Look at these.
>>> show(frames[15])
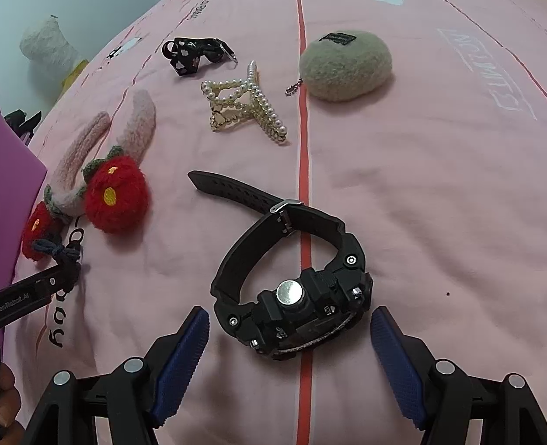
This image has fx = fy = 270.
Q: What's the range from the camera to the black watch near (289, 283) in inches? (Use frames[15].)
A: 3.4 inches
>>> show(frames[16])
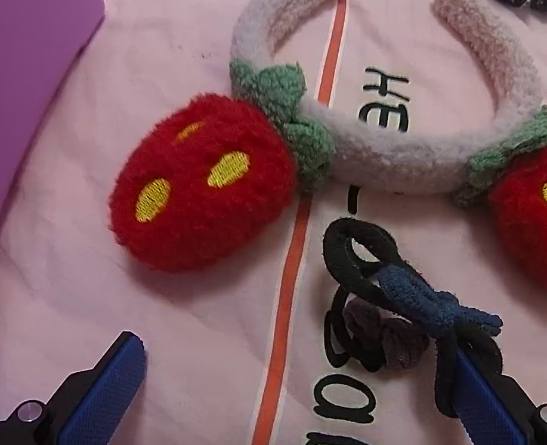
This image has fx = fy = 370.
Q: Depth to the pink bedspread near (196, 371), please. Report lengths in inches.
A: 4.6 inches
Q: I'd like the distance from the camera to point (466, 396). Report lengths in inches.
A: 3.3 inches
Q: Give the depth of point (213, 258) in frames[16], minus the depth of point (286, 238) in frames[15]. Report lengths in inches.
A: -1.1 inches
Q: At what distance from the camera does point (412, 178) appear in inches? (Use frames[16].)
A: 4.8 inches
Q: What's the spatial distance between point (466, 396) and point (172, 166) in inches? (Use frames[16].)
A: 4.4 inches
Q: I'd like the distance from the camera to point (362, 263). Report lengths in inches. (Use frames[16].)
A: 4.2 inches
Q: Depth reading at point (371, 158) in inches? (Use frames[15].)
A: 6.0 inches
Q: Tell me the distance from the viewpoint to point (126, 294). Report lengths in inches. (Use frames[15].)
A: 6.3 inches
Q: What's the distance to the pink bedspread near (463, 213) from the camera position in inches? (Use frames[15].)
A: 4.7 inches
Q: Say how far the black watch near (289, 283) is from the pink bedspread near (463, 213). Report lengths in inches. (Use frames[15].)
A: 4.2 inches
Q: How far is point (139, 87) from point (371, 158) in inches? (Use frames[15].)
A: 13.0 inches
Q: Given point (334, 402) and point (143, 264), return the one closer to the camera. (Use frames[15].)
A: Point (334, 402)
